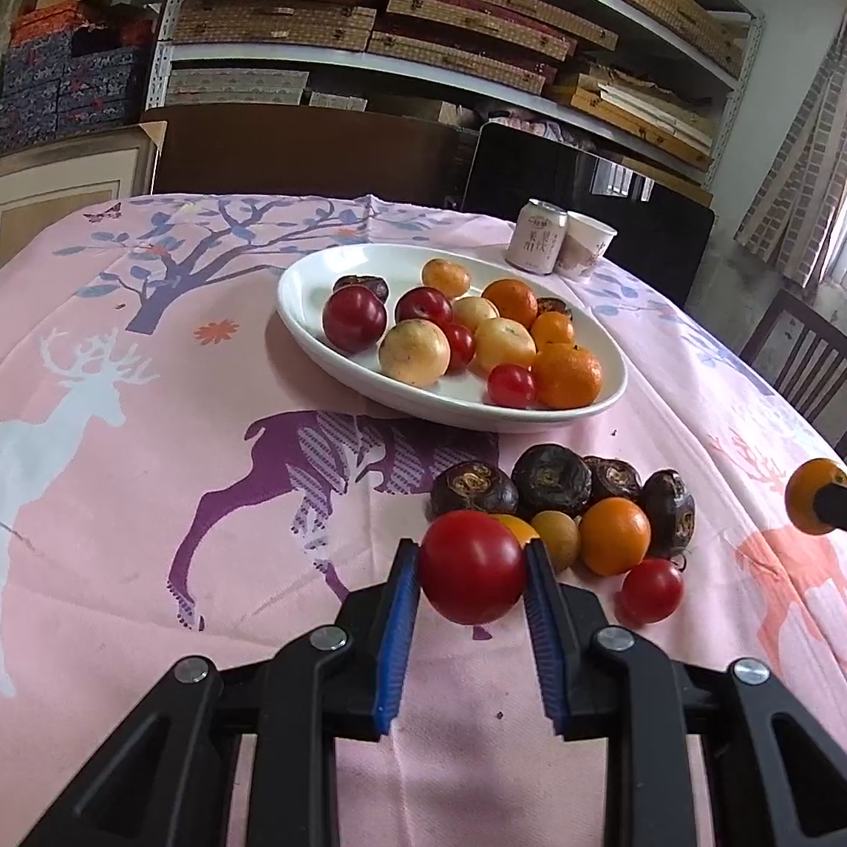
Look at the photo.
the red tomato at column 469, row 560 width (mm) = 27
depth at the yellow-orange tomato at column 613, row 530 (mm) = 194
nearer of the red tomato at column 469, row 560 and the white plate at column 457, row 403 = red tomato
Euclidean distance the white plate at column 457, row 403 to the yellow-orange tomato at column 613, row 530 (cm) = 9.4
